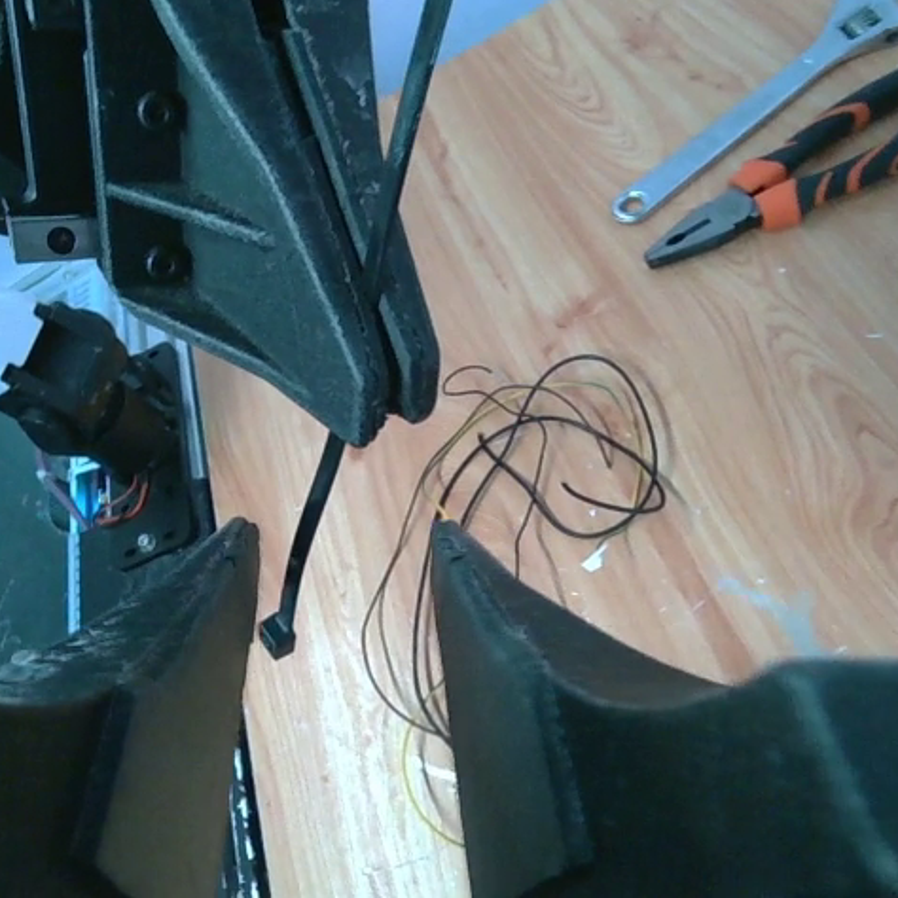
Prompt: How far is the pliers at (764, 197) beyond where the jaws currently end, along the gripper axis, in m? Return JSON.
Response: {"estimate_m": 0.309}

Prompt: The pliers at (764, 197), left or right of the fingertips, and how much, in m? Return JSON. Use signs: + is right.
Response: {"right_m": 0.254}

